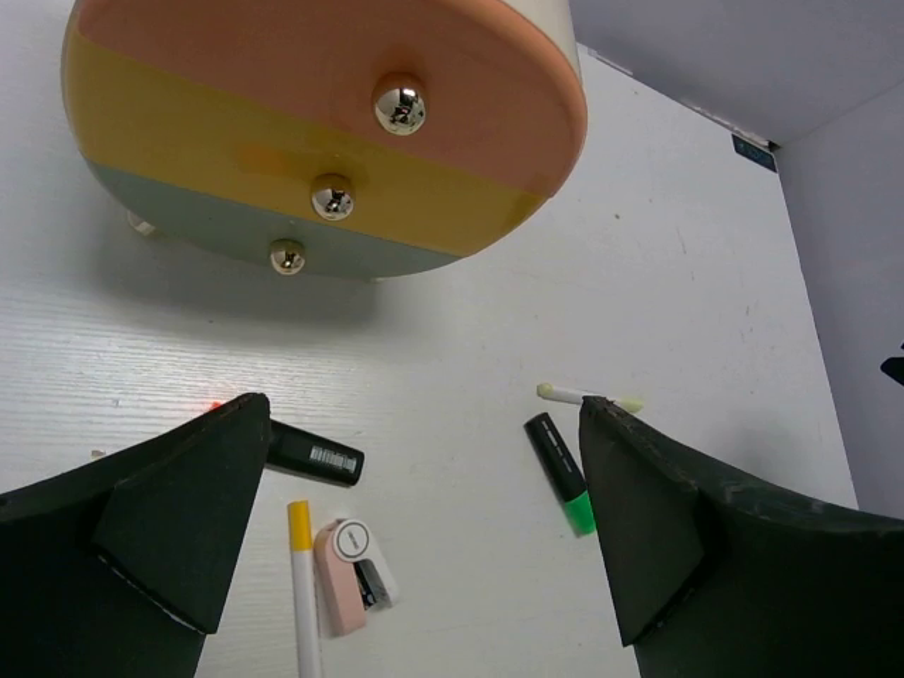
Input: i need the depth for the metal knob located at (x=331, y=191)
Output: 0.261 meters
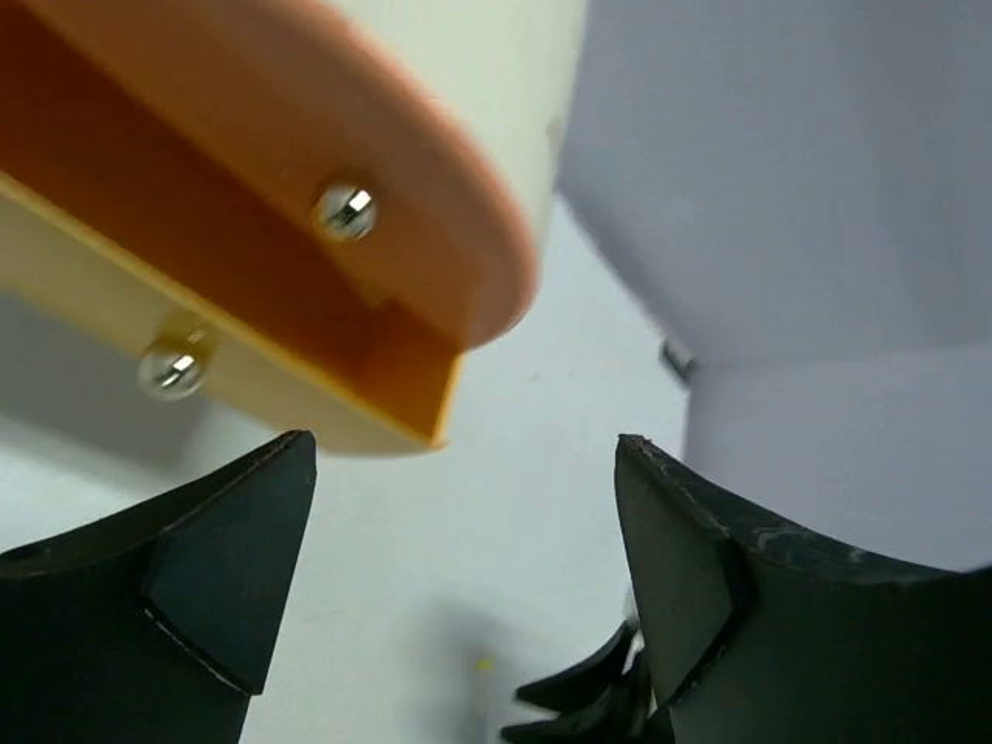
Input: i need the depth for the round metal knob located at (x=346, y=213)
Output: 0.199 meters
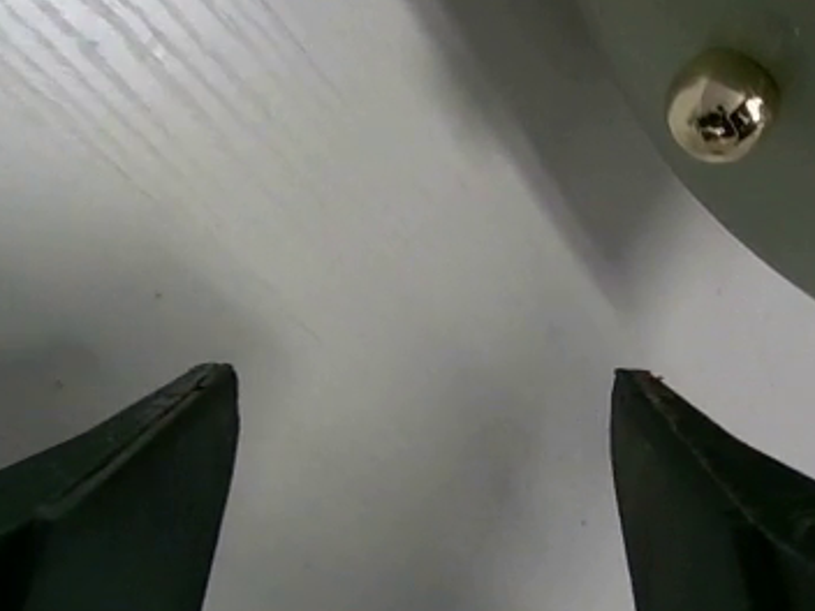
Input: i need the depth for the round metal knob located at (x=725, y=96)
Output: 0.183 meters
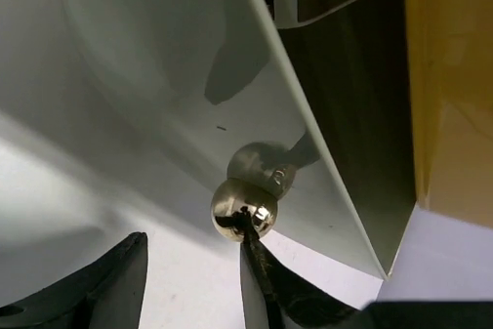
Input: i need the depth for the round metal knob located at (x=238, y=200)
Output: 0.133 meters
